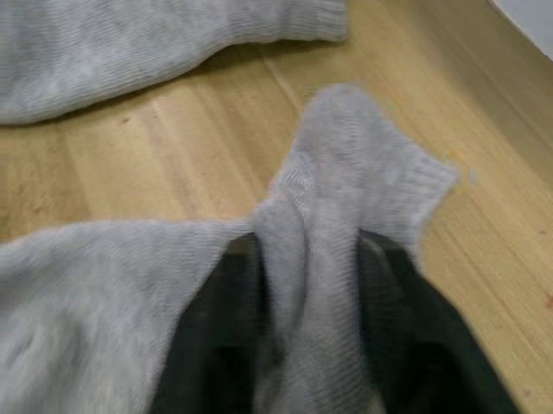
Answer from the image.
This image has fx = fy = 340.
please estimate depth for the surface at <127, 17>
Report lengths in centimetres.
12.5
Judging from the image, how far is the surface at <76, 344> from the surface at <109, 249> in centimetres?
2.5
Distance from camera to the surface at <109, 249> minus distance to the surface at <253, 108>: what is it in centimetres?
-3.5
